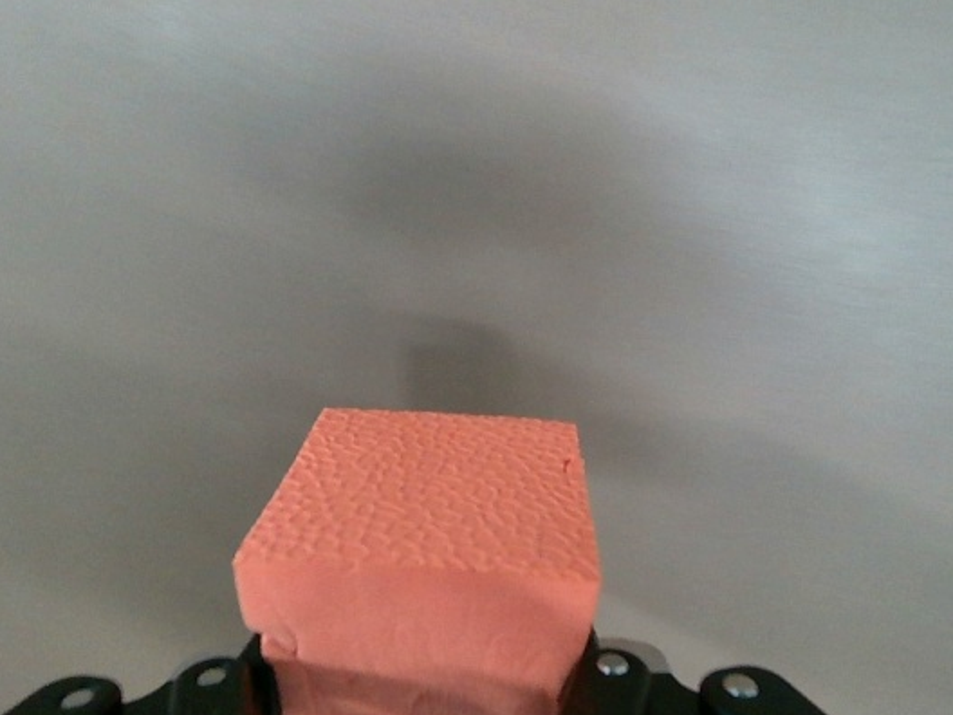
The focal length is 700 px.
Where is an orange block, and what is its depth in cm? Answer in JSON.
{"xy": [417, 571], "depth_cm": 11.2}
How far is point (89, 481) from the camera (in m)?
0.295
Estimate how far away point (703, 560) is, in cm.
23.9
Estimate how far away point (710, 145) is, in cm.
20.8
